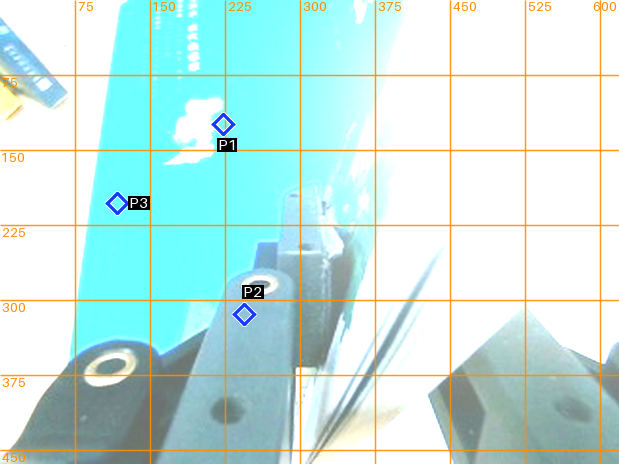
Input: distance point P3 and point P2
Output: 13.8 cm
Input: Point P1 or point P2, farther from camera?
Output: Point P1
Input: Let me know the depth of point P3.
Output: 18.2 cm
